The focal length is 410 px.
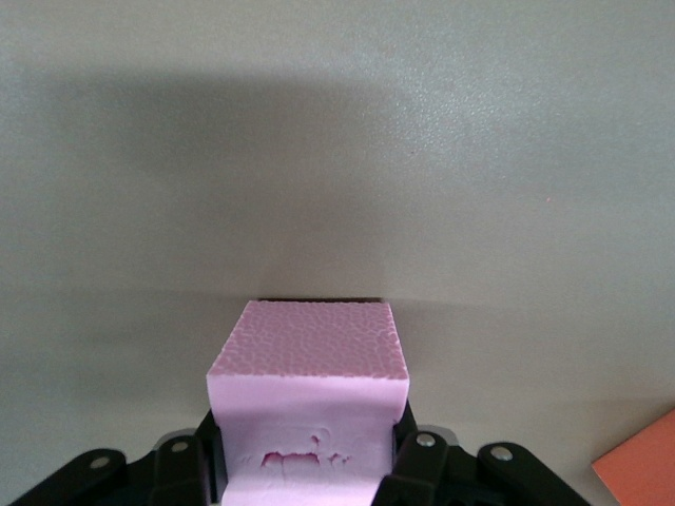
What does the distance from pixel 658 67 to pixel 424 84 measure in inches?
3.55

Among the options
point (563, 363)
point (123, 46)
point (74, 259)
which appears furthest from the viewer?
point (563, 363)

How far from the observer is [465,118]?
15.7cm

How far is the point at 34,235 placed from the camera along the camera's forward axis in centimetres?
16.4

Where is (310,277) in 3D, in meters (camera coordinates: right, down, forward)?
(-0.013, 0.010, 0.175)

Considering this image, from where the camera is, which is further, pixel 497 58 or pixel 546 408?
pixel 546 408

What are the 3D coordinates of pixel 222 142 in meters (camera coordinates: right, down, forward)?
(-0.045, -0.043, 0.156)

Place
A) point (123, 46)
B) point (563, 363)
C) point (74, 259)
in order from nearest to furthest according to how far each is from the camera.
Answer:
point (123, 46) → point (74, 259) → point (563, 363)

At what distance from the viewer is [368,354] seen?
130 mm

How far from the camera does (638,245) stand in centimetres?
17.7

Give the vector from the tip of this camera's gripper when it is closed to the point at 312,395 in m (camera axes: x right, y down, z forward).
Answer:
(0.003, -0.019, -0.045)

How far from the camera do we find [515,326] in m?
0.19

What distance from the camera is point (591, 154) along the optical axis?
0.537ft

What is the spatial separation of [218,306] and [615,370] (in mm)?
191

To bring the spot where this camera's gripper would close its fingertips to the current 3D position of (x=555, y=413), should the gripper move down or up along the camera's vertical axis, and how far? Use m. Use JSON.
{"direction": "down", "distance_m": 0.020}

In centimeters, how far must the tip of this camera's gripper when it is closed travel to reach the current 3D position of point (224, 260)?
6.9

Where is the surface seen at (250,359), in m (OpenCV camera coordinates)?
(-0.027, 0.032, 0.124)

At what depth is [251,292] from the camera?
176 mm

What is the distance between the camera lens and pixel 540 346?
191 mm

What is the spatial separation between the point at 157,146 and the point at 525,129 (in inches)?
5.64

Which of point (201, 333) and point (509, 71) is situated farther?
point (201, 333)

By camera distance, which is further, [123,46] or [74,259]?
[74,259]

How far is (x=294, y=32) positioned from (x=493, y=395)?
0.598 feet

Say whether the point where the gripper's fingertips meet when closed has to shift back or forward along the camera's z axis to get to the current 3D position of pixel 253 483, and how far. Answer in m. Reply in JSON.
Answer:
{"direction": "back", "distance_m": 0.037}

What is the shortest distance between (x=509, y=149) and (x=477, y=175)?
0.053 feet

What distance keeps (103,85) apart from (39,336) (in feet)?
0.37

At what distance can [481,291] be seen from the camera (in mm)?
181
